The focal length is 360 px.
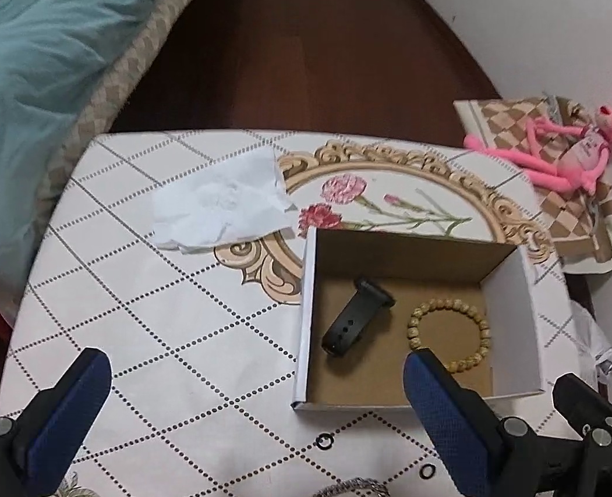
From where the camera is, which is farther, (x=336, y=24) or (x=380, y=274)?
(x=336, y=24)

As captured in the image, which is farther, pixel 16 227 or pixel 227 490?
pixel 16 227

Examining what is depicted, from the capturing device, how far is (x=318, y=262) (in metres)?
0.28

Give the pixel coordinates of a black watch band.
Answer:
(355, 325)

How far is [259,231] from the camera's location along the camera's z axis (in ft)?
1.03

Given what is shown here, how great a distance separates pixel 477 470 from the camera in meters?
0.07

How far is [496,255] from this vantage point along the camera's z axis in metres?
0.27

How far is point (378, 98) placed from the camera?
1.14 metres

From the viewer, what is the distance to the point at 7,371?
22.5 centimetres

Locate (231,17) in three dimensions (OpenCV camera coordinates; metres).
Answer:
(-0.317, -1.107, 1.422)

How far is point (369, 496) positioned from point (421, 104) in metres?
1.22

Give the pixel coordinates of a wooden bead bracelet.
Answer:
(449, 333)

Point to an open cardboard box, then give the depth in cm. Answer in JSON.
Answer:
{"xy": [512, 318], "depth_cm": 25.2}

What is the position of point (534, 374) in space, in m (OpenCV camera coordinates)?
(0.170, 0.090, 0.211)

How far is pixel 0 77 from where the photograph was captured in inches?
9.24

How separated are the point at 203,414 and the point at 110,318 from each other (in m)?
0.12

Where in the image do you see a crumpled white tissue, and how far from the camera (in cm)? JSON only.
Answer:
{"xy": [221, 201], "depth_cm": 32.5}

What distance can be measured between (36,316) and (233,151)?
0.26 metres

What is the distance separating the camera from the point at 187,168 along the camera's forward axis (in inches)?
13.91

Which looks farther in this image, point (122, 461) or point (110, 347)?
point (110, 347)

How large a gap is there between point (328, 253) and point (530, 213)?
27.2 centimetres
